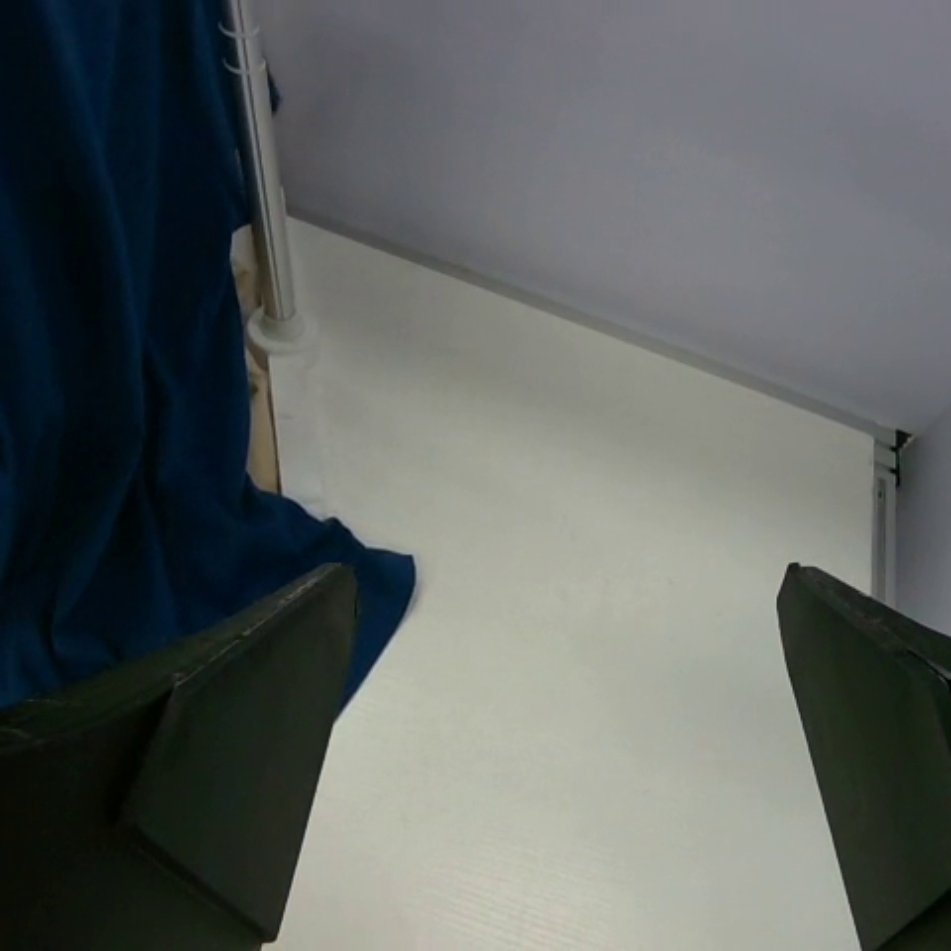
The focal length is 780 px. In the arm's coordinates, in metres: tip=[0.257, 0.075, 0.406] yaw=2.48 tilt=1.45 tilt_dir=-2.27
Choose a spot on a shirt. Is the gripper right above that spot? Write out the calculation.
Shirt: pixel (76, 357)
Spot straight below the gripper: (408, 862)
Offset right in the image ≈ -0.206 m
Offset up in the image ≈ 0.204 m
Image right, in the arm's axes = (cos(yaw), sin(yaw)) = (cos(2.48), sin(2.48)) = (-0.789, 0.614)
Image up, in the arm's axes = (-sin(yaw), cos(yaw)) = (-0.614, -0.789)
Move = offset right · image right + offset up · image up = -0.206 · (-0.789, 0.614) + 0.204 · (-0.614, -0.789) = (0.037, -0.287) m
New position = tip + move = (0.257, 0.075) + (0.037, -0.287) = (0.294, -0.212) m
Length of the move = √(0.037² + (-0.287)²) = 0.289 m
Lined up (within 0.02 m)? 0.289 ≥ 0.02, so no
